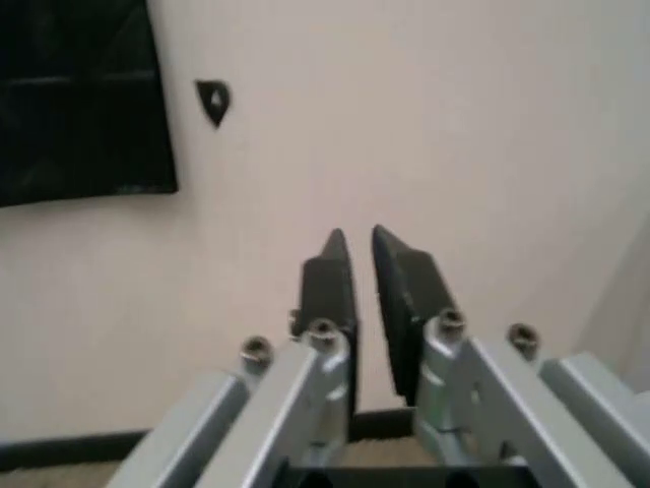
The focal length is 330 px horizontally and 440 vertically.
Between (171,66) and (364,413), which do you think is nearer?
(171,66)

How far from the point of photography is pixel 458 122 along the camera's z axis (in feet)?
1.563

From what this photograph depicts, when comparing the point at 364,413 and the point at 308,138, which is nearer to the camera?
the point at 308,138

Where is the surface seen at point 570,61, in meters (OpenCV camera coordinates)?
(0.348, -0.194, 0.456)

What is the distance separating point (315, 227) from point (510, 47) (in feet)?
1.087

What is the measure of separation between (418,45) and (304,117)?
0.560 ft

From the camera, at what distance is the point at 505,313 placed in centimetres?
58.9

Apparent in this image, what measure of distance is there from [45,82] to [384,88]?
1.424ft

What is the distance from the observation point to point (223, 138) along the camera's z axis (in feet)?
1.530

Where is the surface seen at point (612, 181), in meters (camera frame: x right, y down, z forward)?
(0.462, -0.077, 0.517)

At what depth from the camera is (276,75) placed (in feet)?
1.456

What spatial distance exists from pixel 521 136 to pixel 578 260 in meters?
0.214

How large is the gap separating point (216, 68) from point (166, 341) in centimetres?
35.3

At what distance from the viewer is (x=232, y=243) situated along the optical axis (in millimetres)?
517

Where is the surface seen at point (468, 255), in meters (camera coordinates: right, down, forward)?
(0.244, 0.012, 0.547)

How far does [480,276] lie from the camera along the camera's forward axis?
0.560 metres

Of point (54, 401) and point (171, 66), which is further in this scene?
point (54, 401)

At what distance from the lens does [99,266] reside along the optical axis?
1.699 feet

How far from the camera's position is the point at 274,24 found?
1.393 ft

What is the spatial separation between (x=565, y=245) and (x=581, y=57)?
0.733ft

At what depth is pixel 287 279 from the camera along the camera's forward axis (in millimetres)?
542
